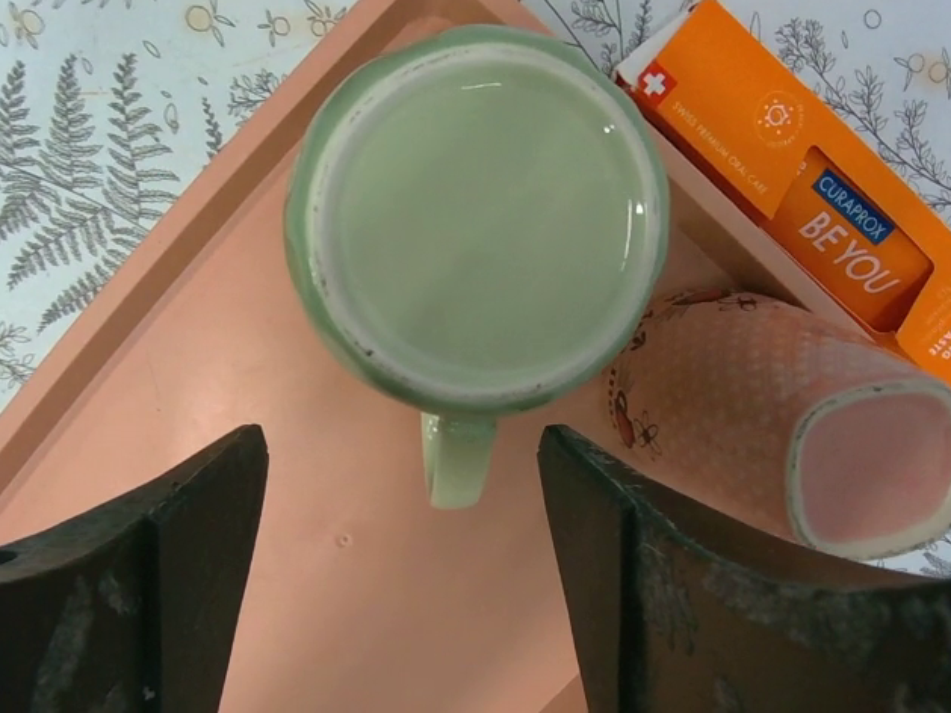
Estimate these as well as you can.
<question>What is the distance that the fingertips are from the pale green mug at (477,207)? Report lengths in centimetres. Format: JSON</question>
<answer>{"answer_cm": 5.4}</answer>
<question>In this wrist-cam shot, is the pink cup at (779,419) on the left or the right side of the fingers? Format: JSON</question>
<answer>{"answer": "right"}</answer>
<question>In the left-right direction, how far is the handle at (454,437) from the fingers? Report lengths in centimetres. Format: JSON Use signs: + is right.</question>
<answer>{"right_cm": 1.3}</answer>
